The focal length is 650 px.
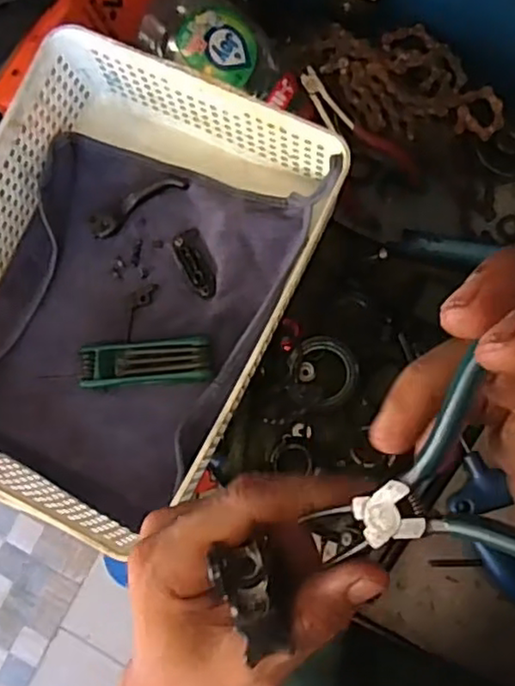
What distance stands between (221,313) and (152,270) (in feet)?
0.23

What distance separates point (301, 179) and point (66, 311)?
22.0cm

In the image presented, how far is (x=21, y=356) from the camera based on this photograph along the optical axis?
21.19 inches

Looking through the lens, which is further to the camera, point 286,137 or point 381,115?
point 381,115

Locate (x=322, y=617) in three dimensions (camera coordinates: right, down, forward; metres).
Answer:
(0.023, 0.097, 0.223)

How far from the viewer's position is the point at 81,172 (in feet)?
1.83

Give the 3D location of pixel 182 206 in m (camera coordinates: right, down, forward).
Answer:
(-0.062, -0.111, 0.551)

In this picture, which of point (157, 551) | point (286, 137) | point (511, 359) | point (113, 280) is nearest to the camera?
point (511, 359)

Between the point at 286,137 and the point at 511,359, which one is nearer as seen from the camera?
the point at 511,359

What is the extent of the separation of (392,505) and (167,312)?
360 mm

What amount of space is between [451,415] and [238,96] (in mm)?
360

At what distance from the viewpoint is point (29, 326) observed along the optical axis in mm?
543

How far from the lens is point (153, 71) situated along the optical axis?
502mm

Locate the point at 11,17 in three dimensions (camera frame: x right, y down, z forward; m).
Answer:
(-0.185, -0.243, 0.513)

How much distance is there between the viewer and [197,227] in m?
0.55

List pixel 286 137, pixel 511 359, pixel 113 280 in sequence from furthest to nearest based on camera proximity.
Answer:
pixel 113 280 > pixel 286 137 > pixel 511 359

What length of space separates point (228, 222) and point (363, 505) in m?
0.35

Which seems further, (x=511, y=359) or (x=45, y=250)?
(x=45, y=250)

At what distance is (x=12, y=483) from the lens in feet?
1.57

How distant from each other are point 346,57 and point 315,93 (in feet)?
0.12

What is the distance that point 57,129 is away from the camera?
54.2 cm

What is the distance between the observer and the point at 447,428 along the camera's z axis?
0.634 ft

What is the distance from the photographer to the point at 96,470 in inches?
20.49
